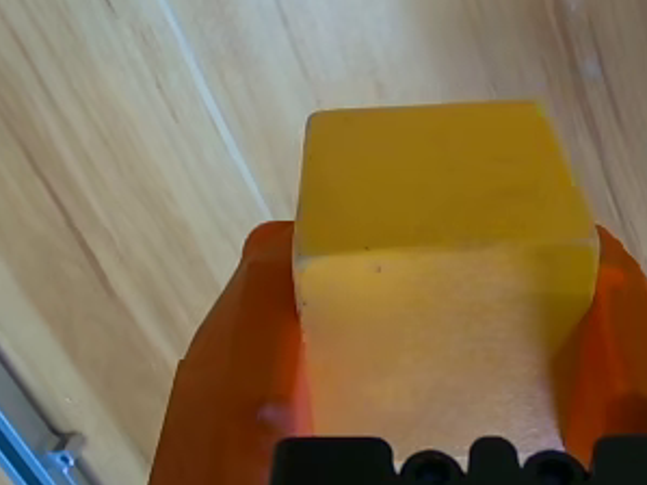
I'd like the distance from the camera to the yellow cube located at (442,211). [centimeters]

~11.9 cm

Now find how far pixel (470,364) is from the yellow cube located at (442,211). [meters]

~0.024 m

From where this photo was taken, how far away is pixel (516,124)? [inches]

~5.2 in

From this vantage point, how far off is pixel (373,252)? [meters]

~0.114 m

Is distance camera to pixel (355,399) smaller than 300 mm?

yes

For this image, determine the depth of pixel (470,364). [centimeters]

~12.5 cm

